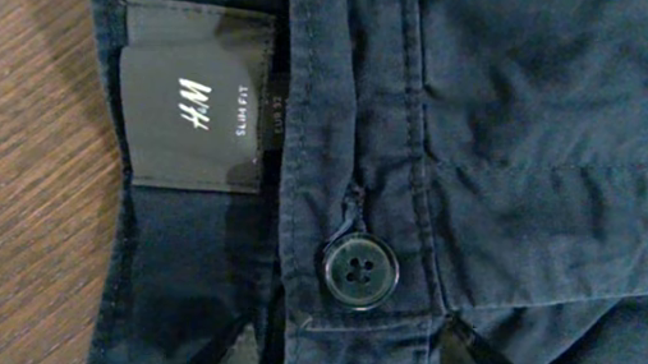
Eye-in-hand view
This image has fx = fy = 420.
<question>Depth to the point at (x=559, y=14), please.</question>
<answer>11.3 cm</answer>
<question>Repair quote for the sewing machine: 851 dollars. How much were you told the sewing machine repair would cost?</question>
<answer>851 dollars</answer>
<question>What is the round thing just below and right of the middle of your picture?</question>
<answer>It is a dark button with four holes.</answer>
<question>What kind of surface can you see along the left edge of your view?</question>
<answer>A brown wood-grain surface</answer>
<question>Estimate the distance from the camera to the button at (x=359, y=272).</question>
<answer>9.9 cm</answer>
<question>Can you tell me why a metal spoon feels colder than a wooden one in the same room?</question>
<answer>Metal conducts heat away from your hand faster than wood does.</answer>
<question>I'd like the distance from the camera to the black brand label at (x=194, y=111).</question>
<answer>9.4 cm</answer>
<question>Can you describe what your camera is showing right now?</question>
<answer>A dark navy garment with an H&M slim fit label and a fastened button lies on a brown wood-grain surface.</answer>
